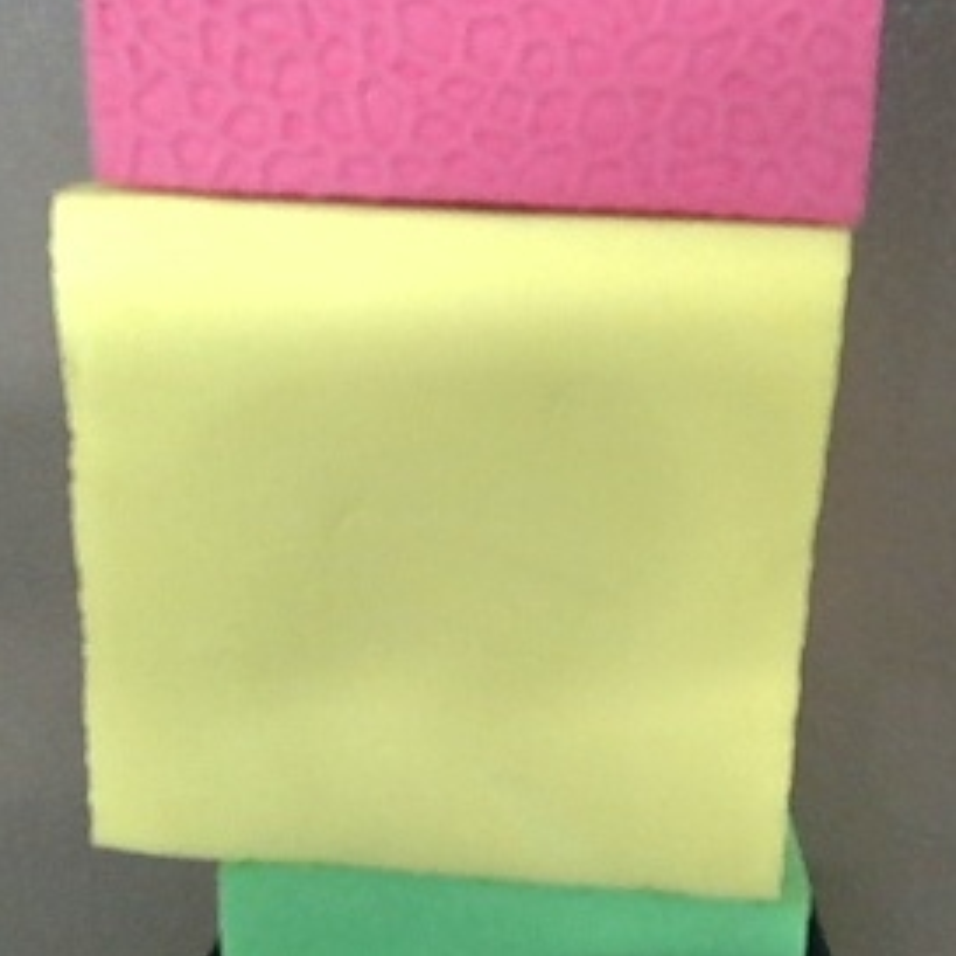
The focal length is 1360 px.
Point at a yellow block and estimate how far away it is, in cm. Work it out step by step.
Pixel: (446, 488)
Endpoints: (74, 521), (808, 564)
Span in pixels = √((808 − 74)² + (564 − 521)²) = 735 px
Real span ≈ 5.6 cm
Distance = focal length × real span ÷ span in pixels = 1360 × 5.6 ÷ 735 = 10.4 cm
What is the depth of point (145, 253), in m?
0.097
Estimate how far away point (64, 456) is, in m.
0.173
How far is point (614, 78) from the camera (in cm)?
9.3
